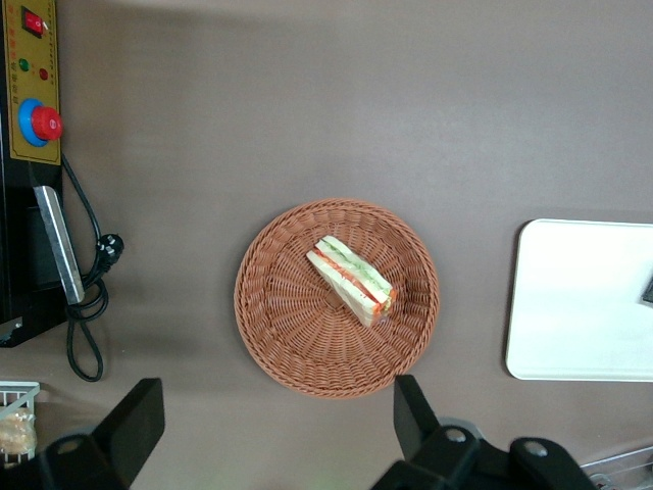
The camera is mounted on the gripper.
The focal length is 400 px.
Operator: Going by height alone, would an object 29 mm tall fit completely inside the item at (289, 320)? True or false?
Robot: true
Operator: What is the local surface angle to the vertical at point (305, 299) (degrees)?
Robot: about 88 degrees
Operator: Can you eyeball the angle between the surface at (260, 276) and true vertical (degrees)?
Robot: about 38 degrees
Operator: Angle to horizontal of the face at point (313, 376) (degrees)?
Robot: about 57 degrees
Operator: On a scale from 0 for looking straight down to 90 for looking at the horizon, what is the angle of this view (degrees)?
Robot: about 7 degrees
